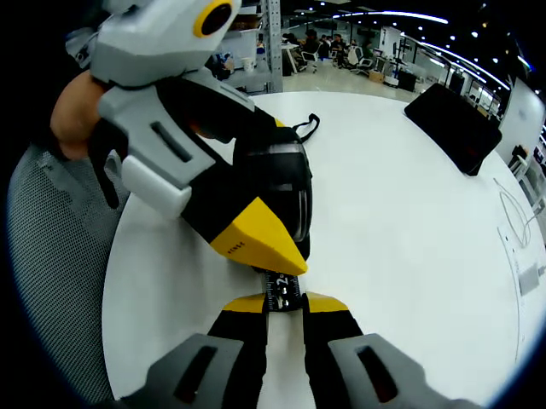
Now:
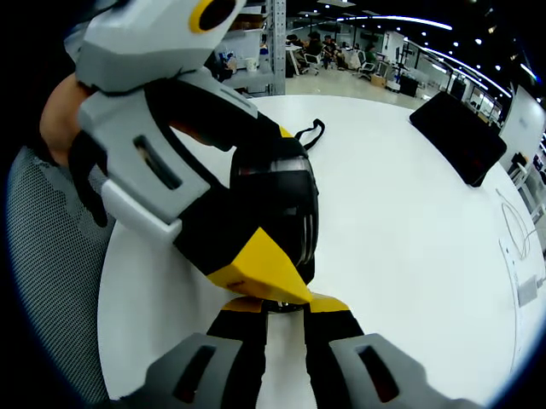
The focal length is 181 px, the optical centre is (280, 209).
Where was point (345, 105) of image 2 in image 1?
[340, 100]
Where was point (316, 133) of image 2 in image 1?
[311, 127]
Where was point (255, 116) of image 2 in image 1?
[252, 109]
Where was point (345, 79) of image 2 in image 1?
[343, 76]
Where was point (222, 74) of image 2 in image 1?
[220, 74]
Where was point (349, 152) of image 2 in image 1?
[344, 143]
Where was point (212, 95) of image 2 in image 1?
[213, 91]
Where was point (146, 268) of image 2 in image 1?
[150, 258]
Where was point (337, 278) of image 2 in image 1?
[333, 260]
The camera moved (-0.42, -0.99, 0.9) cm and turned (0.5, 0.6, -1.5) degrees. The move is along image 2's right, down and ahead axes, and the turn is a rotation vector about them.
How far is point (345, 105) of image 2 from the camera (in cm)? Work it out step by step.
Same point in image 1: (340, 100)
Lens distortion: too large to triangulate
Depth ≈ 33.5 cm
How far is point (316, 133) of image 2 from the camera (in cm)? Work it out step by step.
Same point in image 1: (311, 127)
Lens distortion: too large to triangulate
Depth ≈ 25.3 cm
